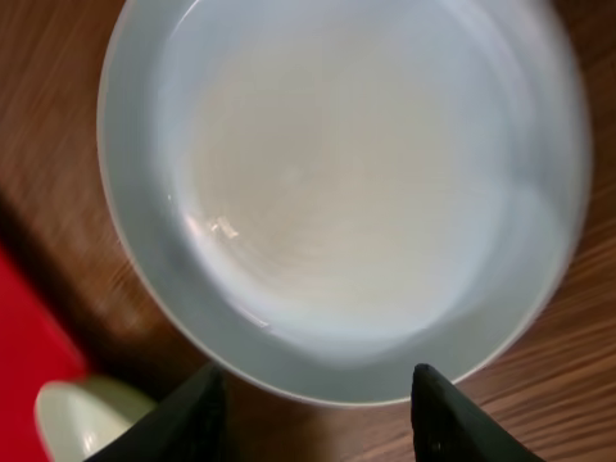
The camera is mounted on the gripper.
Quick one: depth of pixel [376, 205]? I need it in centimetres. The camera is 16.2 centimetres from pixel [376, 205].
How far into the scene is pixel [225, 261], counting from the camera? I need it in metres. That's 0.202 metres.
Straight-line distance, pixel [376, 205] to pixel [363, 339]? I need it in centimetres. 6.1 centimetres or so.
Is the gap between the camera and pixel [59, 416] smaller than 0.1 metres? nope
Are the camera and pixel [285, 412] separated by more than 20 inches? nope
